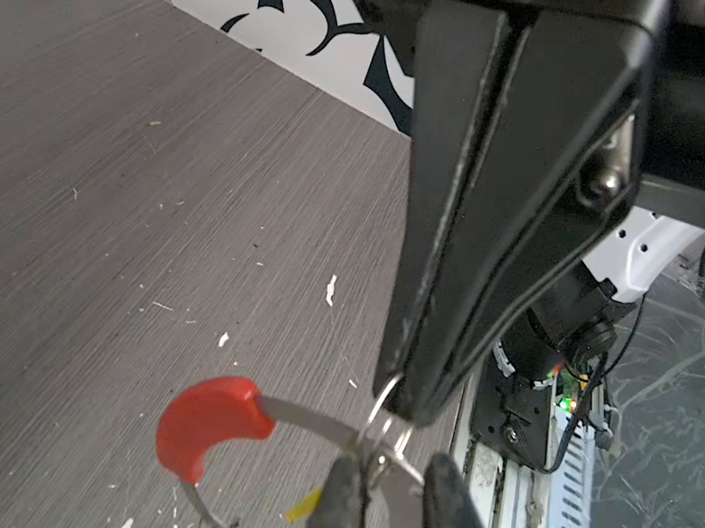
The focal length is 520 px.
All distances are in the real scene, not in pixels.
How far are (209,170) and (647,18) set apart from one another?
0.51m

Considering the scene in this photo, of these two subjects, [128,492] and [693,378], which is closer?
[128,492]

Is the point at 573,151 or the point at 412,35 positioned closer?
the point at 573,151

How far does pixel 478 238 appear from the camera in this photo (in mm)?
97

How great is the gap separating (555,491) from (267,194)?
378 millimetres

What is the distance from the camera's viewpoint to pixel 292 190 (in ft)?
1.88

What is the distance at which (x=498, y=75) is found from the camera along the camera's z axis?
98 mm

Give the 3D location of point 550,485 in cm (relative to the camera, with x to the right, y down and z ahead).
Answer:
(17.2, 17.4, 45.8)

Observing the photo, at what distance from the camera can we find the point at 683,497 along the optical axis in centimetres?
49.2

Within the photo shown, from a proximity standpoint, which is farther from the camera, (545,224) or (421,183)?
(545,224)

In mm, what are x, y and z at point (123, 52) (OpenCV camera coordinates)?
(-274, -243, 621)

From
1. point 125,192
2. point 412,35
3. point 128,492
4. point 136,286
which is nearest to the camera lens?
point 412,35

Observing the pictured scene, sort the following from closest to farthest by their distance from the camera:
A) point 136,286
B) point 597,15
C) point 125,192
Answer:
1. point 597,15
2. point 136,286
3. point 125,192

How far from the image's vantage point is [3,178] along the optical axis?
47.3 cm

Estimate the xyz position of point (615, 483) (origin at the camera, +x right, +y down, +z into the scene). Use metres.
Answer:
(0.240, 0.183, 0.479)

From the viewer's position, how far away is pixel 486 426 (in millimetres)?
463

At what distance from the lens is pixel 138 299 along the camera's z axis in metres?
0.45

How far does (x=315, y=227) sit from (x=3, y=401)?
0.945 feet

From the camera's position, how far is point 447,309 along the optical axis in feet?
0.33

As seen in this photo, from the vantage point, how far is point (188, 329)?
0.45 meters

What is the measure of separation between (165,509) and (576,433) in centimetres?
35.4

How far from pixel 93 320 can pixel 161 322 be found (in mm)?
49
